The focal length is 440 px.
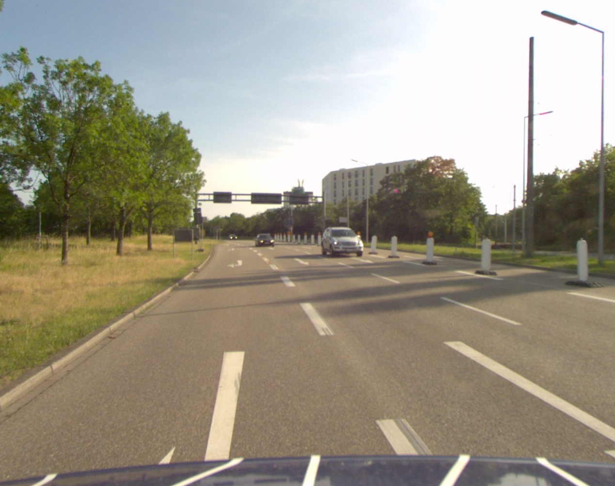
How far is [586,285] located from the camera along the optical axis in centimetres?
1140

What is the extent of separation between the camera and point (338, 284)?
14.1m

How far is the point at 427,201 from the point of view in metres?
60.0

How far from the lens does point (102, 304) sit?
9.80 metres

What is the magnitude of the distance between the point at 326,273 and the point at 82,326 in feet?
34.8

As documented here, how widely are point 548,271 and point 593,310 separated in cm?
799

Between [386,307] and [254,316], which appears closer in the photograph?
[254,316]

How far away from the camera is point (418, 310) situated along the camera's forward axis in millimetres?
9425

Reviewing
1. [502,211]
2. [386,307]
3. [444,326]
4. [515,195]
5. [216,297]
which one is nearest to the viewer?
[444,326]

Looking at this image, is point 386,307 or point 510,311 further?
point 386,307

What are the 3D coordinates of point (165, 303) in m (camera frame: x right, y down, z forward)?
(-3.47, 1.47, 10.87)

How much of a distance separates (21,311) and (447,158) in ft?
216

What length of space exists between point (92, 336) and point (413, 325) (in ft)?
17.5

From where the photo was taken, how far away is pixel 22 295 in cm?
1177

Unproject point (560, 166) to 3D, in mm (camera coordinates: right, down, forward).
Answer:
(33940, -10342, 58233)

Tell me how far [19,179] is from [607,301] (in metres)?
28.5

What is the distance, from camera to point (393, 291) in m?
12.2

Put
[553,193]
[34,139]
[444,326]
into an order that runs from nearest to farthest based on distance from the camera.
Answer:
[444,326] < [34,139] < [553,193]

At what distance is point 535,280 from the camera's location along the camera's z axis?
46.8ft

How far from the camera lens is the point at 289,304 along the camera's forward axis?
33.2ft

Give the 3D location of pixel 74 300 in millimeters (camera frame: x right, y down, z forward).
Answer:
(-5468, 1344, 10481)

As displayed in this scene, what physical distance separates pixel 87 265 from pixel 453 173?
56714 mm

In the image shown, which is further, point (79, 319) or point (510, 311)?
point (510, 311)
